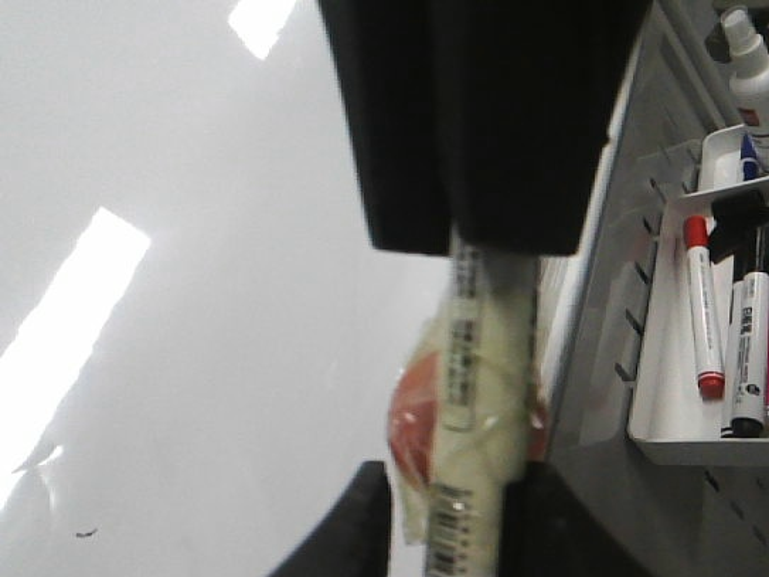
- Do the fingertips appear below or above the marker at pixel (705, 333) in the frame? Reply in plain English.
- In the frame, the fingertips are below the marker at pixel (705, 333).
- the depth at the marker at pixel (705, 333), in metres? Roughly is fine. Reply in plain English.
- In camera coordinates, the marker at pixel (705, 333) has a depth of 0.42 metres.
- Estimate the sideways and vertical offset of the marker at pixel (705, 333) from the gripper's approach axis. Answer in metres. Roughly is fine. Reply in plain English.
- To center the marker at pixel (705, 333) on the tool axis, the gripper moves 0.15 metres right and 0.09 metres down.
